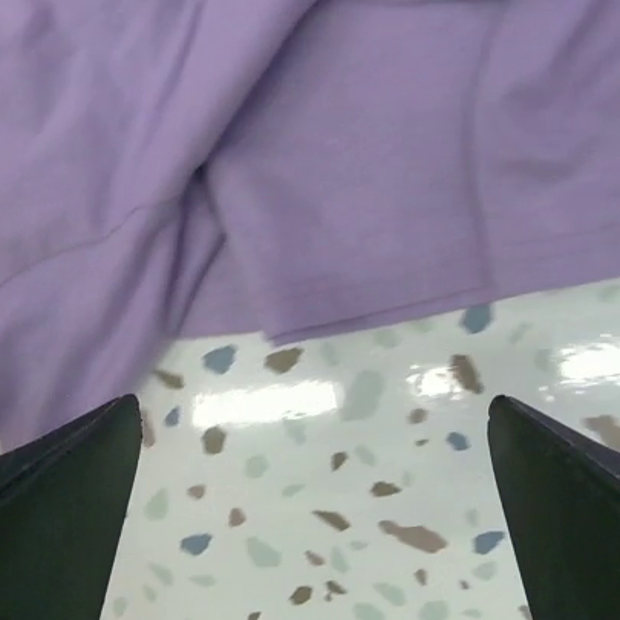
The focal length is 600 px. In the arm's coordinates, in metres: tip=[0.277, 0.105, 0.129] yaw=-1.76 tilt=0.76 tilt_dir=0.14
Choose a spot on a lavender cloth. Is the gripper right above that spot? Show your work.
Lavender cloth: at (103, 161)
Going straight down, the gripper lands at: (397, 336)
Offset right in the image ~ -0.141 m
Offset up in the image ~ 0.079 m
Image right, in the arm's axes = (cos(yaw), sin(yaw)) = (cos(-1.76), sin(-1.76)) = (-0.188, -0.982)
Image up, in the arm's axes = (-sin(yaw), cos(yaw)) = (0.982, -0.188)
Move = offset right * image right + offset up * image up = -0.141 * (-0.188, -0.982) + 0.079 * (0.982, -0.188) = (0.104, 0.124) m
New position = tip + move = (0.277, 0.105) + (0.104, 0.124) = (0.381, 0.229) m
Length of the move = sqrt(0.104**2 + 0.124**2) = 0.162 m
Lined up (within 0.02 m)? 0.162 >= 0.02, so no
